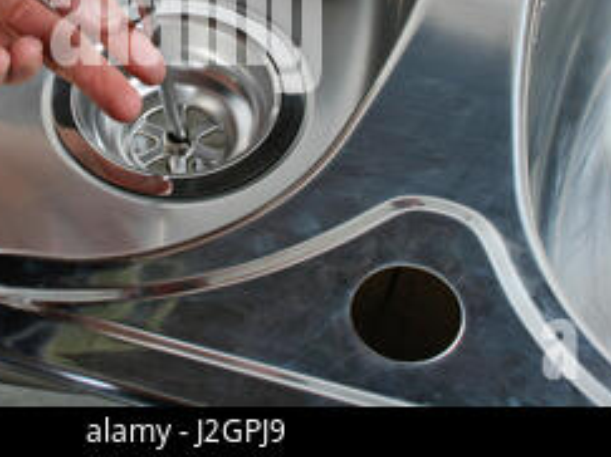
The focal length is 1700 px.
Q: For a two-finger grasp, how wide is the drain strainer?
A: Side to side, the width of the drain strainer is about 103 mm.
Q: How wide does the hand have to open to take the sink faucet hole at (x=408, y=315)?
A: To fit around the sink faucet hole at (x=408, y=315), the fingers should spread 36 mm.
Q: Depth estimate for the sink faucet hole at (x=408, y=315), please.
A: In camera coordinates, the sink faucet hole at (x=408, y=315) has a depth of 544 mm.
Q: Could you estimate how far the drain strainer is from the camera?
A: The camera's distance to the drain strainer comes out to 726 mm.
Q: Distance of the screwdriver shaft from the lens?
A: From the lens, the screwdriver shaft is about 730 mm away.
